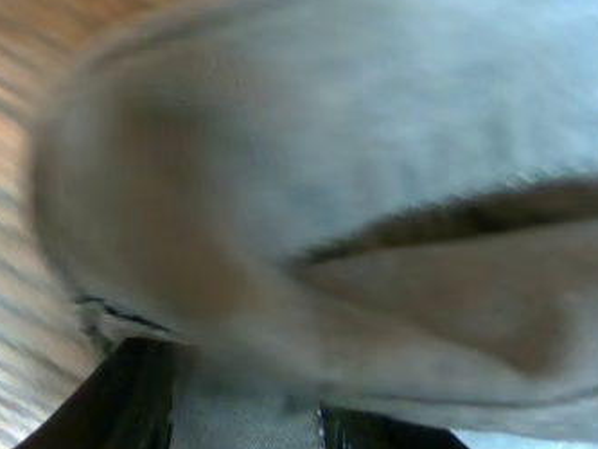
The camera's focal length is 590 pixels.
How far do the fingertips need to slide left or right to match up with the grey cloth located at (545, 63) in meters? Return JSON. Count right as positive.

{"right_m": 0.050}

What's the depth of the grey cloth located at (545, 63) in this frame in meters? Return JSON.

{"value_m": 0.097}

